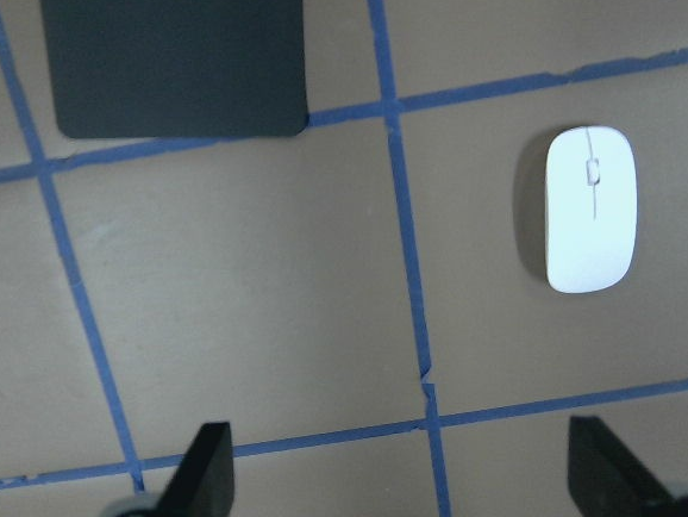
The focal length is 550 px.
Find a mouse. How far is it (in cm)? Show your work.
Location: (589, 212)
Edge pixels: (590, 126), (590, 291)
Size in the image = 291 - 126 = 165 px
Real size ≈ 11.2 cm
Distance from the camera = focal length · real size / size in the image = 550 · 11.2 / 165 = 37.3 cm
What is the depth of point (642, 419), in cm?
42.5
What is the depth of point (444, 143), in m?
0.369
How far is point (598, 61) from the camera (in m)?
0.354
